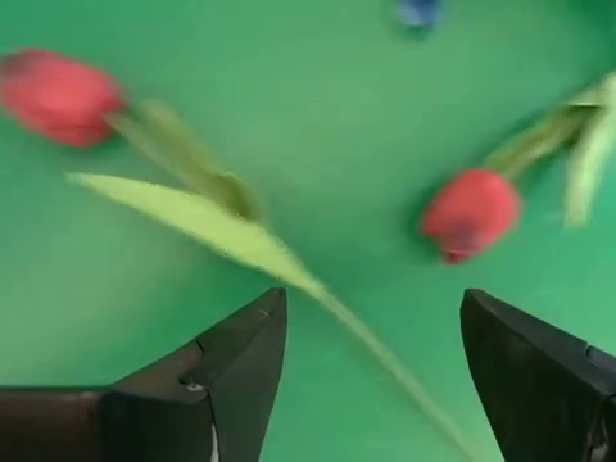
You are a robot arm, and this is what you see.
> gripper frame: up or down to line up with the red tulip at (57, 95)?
In the end effector's frame, pointing straight at the red tulip at (57, 95) requires the gripper to move up.
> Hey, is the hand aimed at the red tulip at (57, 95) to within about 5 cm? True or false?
false
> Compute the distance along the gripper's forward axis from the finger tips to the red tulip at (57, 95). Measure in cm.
The approach-axis offset between the TCP and the red tulip at (57, 95) is 6.8 cm.
